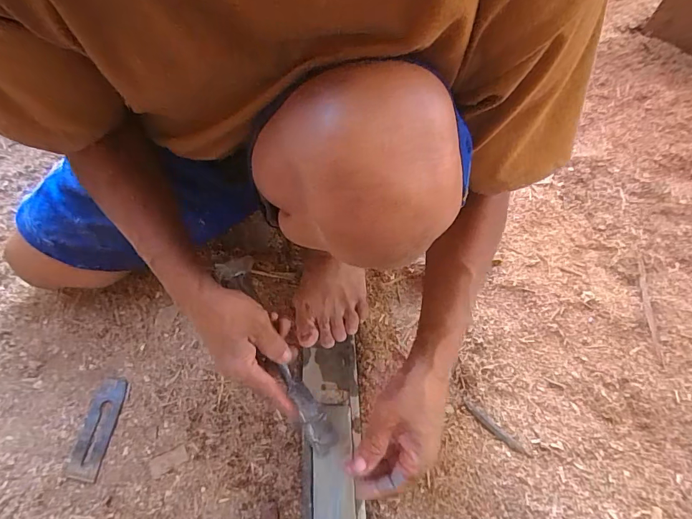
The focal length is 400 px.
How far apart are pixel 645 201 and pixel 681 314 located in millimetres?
199

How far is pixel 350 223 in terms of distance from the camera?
23.7cm

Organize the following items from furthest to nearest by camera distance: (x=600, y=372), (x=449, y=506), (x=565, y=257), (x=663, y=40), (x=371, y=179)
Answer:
(x=663, y=40) → (x=565, y=257) → (x=600, y=372) → (x=449, y=506) → (x=371, y=179)

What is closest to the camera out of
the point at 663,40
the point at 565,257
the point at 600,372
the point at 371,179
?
the point at 371,179

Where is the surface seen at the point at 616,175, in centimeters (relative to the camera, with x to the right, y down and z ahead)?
(48.1, -14.9, 71.4)

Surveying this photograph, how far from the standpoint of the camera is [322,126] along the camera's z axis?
0.727 feet

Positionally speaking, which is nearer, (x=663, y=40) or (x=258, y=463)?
(x=258, y=463)

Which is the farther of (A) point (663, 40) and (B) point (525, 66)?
(A) point (663, 40)

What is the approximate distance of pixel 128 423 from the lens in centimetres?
58.4

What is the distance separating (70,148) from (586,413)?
0.705 metres

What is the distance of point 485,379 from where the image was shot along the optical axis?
1.909ft

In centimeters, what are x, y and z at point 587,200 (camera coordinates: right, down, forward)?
(41.6, -10.1, 69.3)

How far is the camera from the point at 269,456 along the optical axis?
0.547 meters

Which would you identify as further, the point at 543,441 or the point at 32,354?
the point at 32,354

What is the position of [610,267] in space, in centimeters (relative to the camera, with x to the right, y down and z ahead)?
(42.7, 1.3, 65.1)

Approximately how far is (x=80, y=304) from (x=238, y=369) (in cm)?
41.4

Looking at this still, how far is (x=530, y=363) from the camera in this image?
0.598 meters

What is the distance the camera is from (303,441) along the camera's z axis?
0.524 meters

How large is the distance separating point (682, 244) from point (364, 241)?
2.218 feet

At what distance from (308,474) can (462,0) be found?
511 millimetres

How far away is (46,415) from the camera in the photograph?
1.954ft

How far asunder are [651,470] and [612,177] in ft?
1.533

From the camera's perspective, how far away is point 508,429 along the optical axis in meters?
0.554
